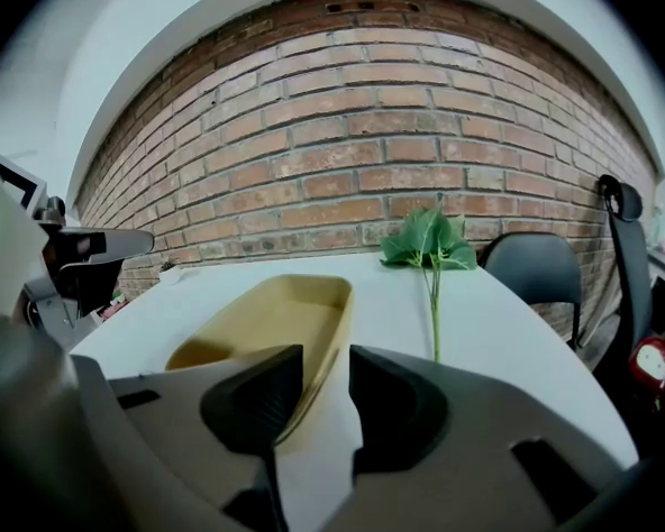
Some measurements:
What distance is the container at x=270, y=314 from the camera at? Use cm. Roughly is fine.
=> Close to 17 cm.
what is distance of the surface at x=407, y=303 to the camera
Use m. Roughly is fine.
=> That's 0.21 m.
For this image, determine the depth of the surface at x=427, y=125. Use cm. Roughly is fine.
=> The depth is 26 cm.
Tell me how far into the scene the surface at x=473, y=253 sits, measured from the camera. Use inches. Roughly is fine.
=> That's 9 in.
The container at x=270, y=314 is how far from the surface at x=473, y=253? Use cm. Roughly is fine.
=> 30 cm or so.
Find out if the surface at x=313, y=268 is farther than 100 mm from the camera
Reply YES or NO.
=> YES
